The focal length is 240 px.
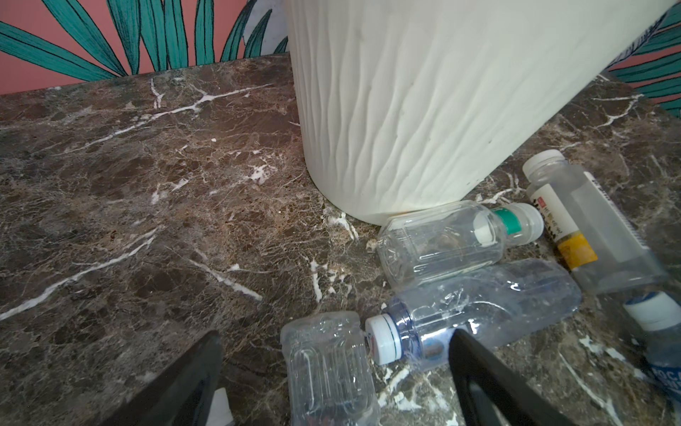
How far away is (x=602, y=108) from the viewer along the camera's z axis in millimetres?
413

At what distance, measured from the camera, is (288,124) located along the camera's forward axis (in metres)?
0.346

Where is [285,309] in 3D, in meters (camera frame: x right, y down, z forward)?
(-0.045, 0.092, 0.224)

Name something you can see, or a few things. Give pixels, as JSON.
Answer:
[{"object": "ribbed clear bottle", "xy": [328, 368]}]

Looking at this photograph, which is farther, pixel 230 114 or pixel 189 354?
pixel 230 114

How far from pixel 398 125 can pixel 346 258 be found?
0.145 metres

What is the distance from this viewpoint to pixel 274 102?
0.367 metres

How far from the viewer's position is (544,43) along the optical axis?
0.336ft

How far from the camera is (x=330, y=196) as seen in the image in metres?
0.271

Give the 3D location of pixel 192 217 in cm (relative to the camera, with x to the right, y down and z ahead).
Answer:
(-15.6, 1.2, 26.5)

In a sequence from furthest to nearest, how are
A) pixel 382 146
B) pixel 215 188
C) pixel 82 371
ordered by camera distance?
pixel 215 188
pixel 82 371
pixel 382 146

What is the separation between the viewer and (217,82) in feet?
1.248

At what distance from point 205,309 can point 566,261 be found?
372mm

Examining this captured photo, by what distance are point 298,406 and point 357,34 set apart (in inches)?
8.05

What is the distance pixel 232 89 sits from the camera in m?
0.374

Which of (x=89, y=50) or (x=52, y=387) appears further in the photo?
(x=89, y=50)

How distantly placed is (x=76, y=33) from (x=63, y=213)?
0.270 meters

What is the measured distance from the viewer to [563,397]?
204mm
